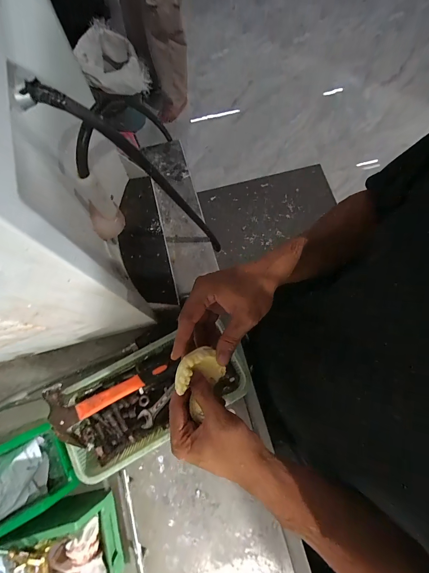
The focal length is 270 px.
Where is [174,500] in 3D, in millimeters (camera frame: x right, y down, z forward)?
(-63, 335, 425)

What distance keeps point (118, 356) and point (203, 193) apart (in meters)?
1.274

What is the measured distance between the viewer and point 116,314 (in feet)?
1.448

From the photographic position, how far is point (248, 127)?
159.4 cm

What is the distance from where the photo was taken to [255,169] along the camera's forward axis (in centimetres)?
161.9

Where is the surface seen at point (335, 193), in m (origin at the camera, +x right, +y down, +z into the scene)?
(0.726, -0.560, 1.624)

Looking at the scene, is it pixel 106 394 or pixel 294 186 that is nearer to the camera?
pixel 106 394

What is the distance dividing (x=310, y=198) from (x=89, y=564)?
1688 millimetres

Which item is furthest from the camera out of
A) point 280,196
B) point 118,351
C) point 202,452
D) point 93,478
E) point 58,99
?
point 280,196

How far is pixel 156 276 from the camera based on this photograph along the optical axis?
50.9 cm

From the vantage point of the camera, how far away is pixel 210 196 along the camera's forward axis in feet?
5.132

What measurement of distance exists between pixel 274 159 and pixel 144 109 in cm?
79.3

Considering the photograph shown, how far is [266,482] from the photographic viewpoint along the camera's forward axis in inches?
11.04

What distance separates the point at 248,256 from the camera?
1512mm

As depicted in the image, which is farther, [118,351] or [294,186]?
[294,186]

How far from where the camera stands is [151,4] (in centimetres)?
105.4

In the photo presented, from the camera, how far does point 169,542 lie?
40.9 centimetres

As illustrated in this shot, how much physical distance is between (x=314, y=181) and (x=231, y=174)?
0.499 metres

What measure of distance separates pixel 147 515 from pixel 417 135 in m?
2.219

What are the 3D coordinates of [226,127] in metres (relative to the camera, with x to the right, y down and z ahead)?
(0.069, -0.930, 1.576)

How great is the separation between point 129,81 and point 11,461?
1561 millimetres

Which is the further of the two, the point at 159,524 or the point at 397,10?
the point at 397,10

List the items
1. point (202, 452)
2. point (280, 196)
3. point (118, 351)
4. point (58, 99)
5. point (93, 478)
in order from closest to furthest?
1. point (58, 99)
2. point (202, 452)
3. point (93, 478)
4. point (118, 351)
5. point (280, 196)
